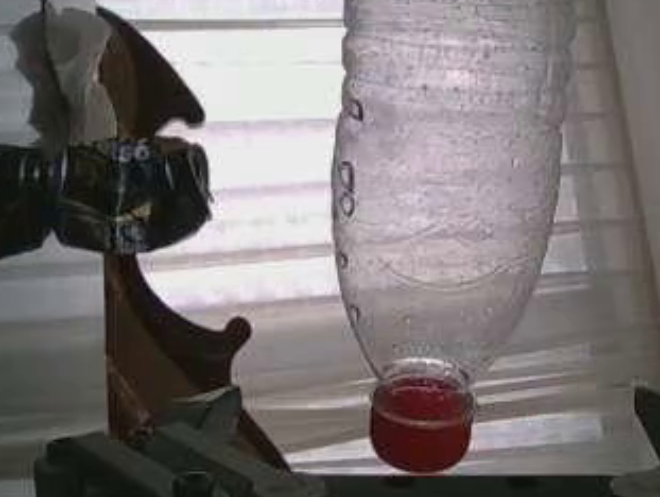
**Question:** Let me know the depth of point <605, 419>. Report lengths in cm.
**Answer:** It's about 269 cm away.

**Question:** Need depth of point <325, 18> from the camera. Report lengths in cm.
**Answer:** It's 282 cm away.

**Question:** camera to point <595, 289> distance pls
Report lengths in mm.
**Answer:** Close to 2760 mm.

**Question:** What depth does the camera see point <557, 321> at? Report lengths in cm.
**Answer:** Maybe 272 cm.

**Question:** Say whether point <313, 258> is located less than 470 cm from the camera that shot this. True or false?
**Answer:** true

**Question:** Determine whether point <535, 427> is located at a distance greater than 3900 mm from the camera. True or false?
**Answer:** false

